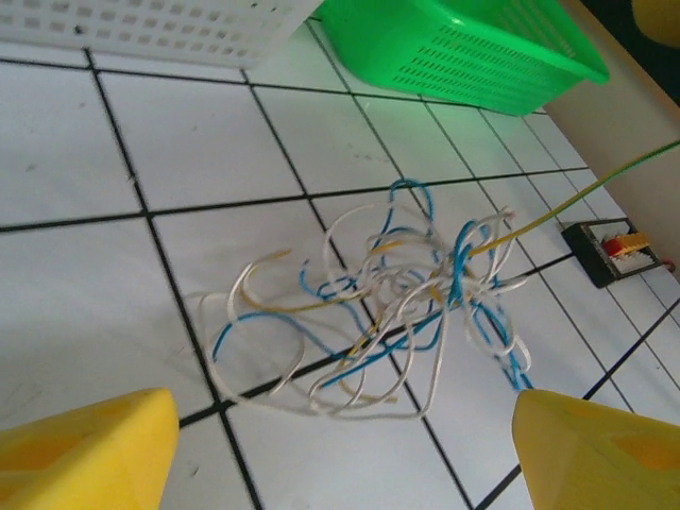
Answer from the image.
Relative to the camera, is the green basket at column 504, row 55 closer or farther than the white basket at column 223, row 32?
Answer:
farther
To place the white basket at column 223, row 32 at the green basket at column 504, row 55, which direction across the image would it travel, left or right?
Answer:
right
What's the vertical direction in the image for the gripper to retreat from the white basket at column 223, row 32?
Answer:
down
